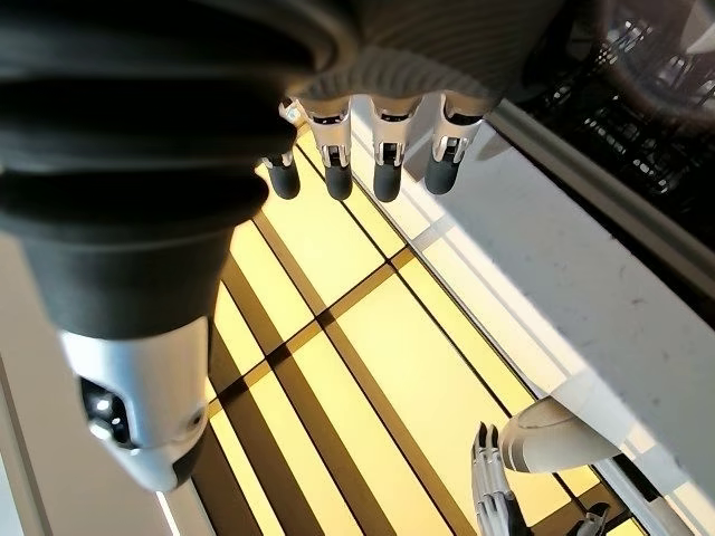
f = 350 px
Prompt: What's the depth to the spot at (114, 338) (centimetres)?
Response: Close to 6.3 cm.

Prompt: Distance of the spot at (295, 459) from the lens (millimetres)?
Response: The depth is 861 mm.

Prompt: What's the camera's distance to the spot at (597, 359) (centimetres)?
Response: The spot at (597, 359) sits about 14.4 cm away.

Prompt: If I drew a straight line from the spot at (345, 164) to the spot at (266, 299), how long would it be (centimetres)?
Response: The distance is about 79.0 cm.

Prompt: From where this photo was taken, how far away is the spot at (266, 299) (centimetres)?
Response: Maybe 91.9 cm.

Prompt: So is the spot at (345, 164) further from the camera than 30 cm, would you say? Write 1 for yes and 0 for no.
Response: 0

